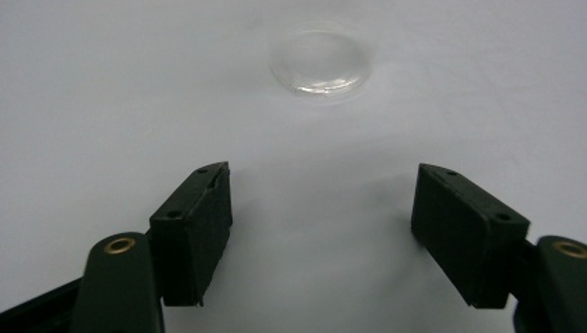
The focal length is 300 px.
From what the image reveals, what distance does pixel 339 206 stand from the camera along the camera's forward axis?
120mm

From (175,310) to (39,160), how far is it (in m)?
0.092

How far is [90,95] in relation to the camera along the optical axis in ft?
0.487

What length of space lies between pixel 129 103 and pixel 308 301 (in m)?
0.123

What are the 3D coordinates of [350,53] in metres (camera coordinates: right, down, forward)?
(0.030, -0.058, 0.155)

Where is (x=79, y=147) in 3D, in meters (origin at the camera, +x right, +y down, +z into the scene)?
(-0.096, -0.009, 0.133)

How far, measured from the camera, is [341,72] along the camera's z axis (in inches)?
5.90

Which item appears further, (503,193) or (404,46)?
(404,46)

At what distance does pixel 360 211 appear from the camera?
0.119 meters

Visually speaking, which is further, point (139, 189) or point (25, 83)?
point (25, 83)

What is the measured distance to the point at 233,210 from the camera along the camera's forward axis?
4.70 inches

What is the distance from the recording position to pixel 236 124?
5.49 inches

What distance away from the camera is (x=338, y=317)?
0.328 feet

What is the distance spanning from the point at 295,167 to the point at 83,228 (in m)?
0.086

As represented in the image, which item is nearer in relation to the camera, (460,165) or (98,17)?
(460,165)

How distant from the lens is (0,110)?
0.471 ft

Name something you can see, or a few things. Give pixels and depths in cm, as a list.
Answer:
- cup [319,61]: 15.4 cm

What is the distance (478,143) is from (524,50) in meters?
0.072
